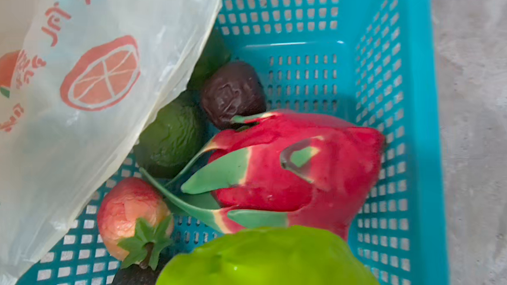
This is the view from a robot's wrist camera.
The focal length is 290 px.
> If we keep only the pixel columns to the right of the dragon fruit at column 291, row 171's center, is the red fruit at column 132, row 199's center kept?
no
> If the picture were rotated 90 degrees to the left, would the red fruit at column 132, row 199 sit above or below the dark oval fruit at column 233, row 91?
below
> Scanning this image left to right, as in English, would you reach the green fruit at column 170, row 142 after or before the centre?
before
> With pixel columns counted from the left edge, is the green fruit at column 170, row 142's column minus the centre column positive or negative?
negative
